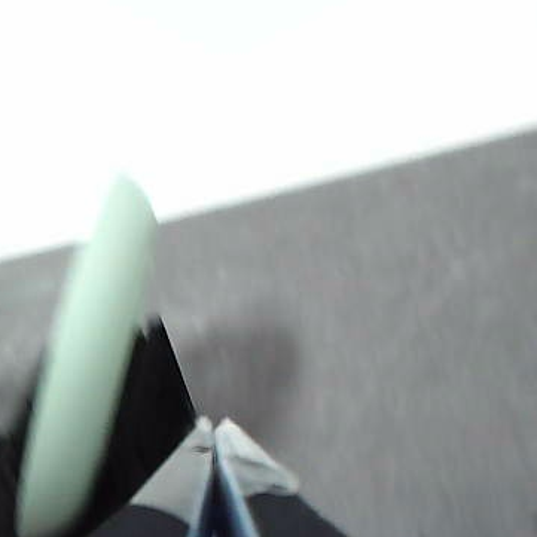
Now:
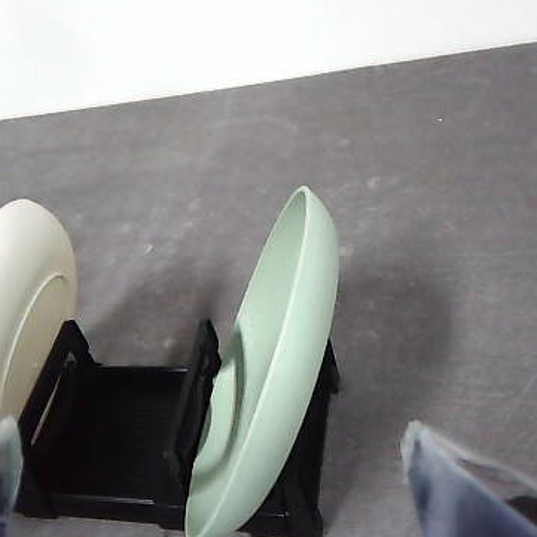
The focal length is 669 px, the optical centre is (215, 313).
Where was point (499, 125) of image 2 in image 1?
[325, 225]
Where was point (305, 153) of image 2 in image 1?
[162, 267]
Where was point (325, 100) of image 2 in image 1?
[179, 232]
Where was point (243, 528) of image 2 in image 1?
out of view
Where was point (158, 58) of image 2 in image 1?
[27, 215]
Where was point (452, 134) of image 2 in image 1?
[288, 236]
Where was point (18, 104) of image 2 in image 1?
out of view
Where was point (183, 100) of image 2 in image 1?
[52, 250]
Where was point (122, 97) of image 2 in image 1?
out of view
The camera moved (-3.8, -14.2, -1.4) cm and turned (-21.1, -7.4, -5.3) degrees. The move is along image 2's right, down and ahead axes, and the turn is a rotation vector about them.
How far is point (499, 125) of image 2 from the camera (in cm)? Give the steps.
Same point in image 1: (325, 225)
Lens distortion: small
Corrected for the turn = (325, 225) rotated by (21.1, 7.4, 5.3) degrees = (459, -42)
Disparity in y = -42 − 125 = -167 px
Pixels from centre = -42 − 313 = -355 px
Depth = (focal length × move down − pixels from centre × move ahead) / disparity = (669 × (-14.2) − (-355) × (-1.4)) / (-167) = (-9499.8 − 497) / (-167) = -9996.8 / (-167) = 59.9 cm
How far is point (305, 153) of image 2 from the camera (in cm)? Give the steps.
Same point in image 1: (162, 267)
Lens distortion: small
Corrected for the turn = (162, 267) rotated by (21.1, 7.4, 5.3) degrees = (266, 0)
Disparity in y = 0 − 153 = -153 px
Pixels from centre = 0 − 313 = -313 px
Depth = (focal length × move down − pixels from centre × move ahead) / disparity = (669 × (-14.2) − (-313) × (-1.4)) / (-153) = (-9499.8 − 438.2) / (-153) = -9938 / (-153) = 65.0 cm
